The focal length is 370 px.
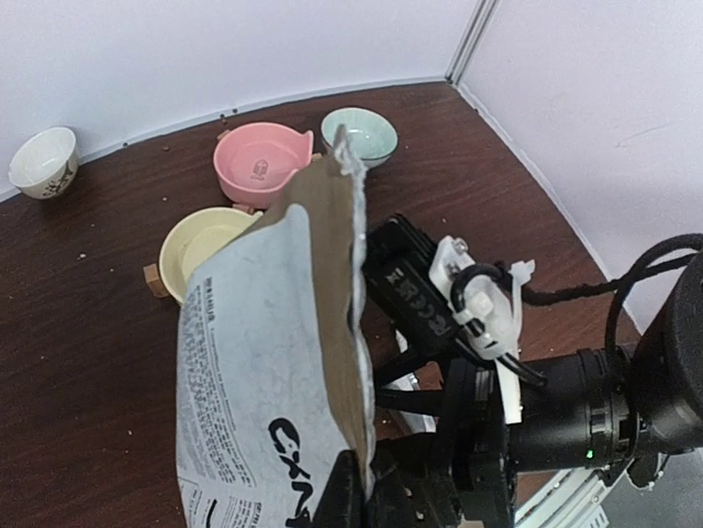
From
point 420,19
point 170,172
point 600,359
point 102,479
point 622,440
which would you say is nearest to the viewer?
point 622,440

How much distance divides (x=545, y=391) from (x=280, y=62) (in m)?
0.606

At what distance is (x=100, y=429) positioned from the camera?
0.309 meters

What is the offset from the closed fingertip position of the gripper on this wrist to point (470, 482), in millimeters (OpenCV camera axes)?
(41, 27, 31)

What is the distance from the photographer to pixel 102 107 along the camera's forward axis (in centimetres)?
42.5

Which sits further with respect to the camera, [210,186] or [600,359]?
[210,186]

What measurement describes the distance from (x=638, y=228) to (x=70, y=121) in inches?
37.46

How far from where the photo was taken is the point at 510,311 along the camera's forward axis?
14.2 cm

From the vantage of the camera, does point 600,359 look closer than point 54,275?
Yes

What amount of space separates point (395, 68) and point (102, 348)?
27.55 inches

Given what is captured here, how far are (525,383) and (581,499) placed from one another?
0.405 m

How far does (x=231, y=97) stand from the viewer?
1.805ft

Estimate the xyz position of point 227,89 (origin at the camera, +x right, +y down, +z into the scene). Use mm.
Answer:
(-220, -306, 533)

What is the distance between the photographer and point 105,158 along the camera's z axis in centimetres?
46.4

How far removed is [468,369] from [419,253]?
0.065 metres

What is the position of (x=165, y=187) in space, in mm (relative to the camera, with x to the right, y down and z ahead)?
(-276, -123, 462)

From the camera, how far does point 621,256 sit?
0.578 metres

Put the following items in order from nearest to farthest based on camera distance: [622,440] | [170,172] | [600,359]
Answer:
1. [622,440]
2. [600,359]
3. [170,172]

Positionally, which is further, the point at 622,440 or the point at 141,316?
the point at 141,316

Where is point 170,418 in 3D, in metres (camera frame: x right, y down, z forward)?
(-0.202, 0.152, 0.337)

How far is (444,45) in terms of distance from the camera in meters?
0.665

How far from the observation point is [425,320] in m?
0.137

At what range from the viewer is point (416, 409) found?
22.1 cm

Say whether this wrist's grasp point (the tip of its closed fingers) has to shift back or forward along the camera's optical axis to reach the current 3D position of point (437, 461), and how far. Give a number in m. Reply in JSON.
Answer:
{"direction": "forward", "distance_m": 0.031}

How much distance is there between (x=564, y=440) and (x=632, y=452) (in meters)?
0.034

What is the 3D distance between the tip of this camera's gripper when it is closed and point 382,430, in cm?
30.7

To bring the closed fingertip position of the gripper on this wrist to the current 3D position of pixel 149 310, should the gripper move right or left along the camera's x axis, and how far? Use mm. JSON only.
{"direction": "left", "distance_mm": 248}
